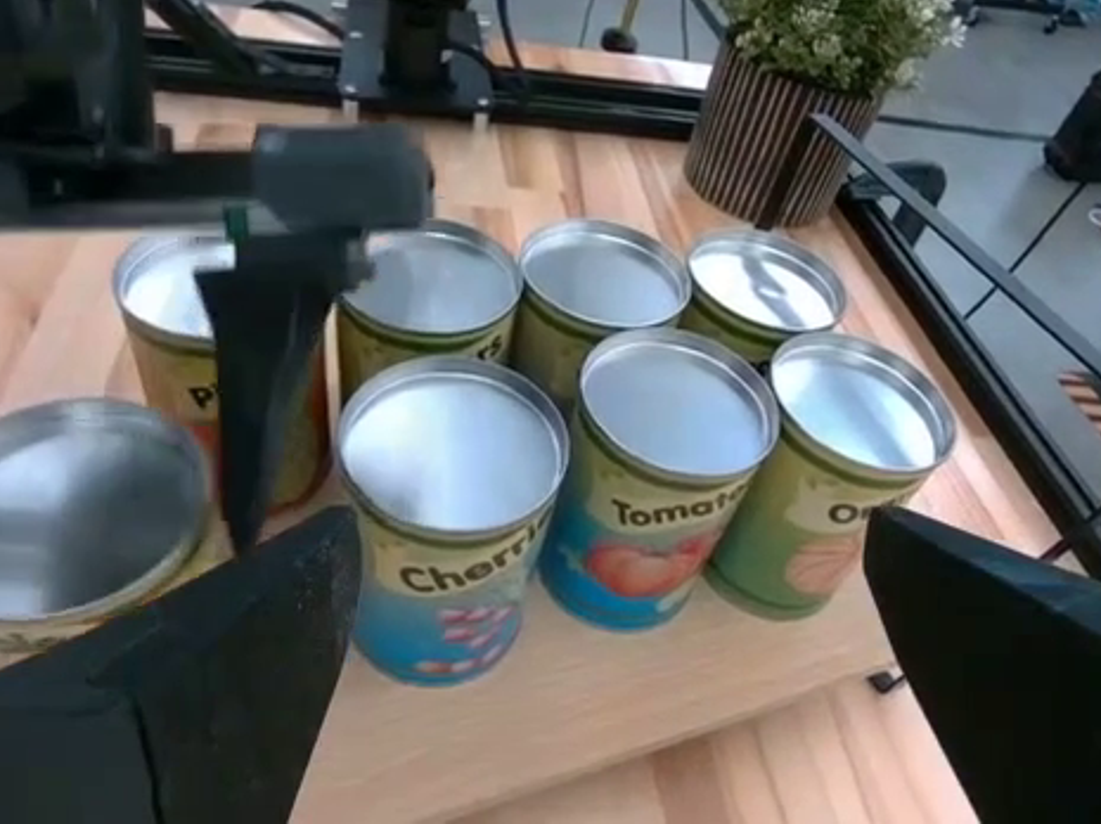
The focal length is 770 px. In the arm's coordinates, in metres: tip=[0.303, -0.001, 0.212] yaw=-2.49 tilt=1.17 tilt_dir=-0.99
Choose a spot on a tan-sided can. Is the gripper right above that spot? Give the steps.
Tan-sided can: at (157, 292)
Spot straight below the gripper: (532, 770)
Offset right in the picture ≈ -0.129 m
Offset up in the picture ≈ 0.140 m
Picture right, in the arm's axes = (cos(yaw), sin(yaw)) = (cos(-2.49), sin(-2.49)) = (-0.795, -0.606)
Picture up, in the arm's axes = (-sin(yaw), cos(yaw)) = (0.606, -0.795)
Move = offset right × picture right + offset up × picture up = -0.129 × (-0.795, -0.606) + 0.140 × (0.606, -0.795) = (0.187, -0.033) m
New position = tip + move = (0.303, -0.001) + (0.187, -0.033) = (0.490, -0.034) m
Length of the move = √(0.187² + (-0.033)²) = 0.190 m
Lined up (within 0.02 m)? 0.190 ≥ 0.02, so no
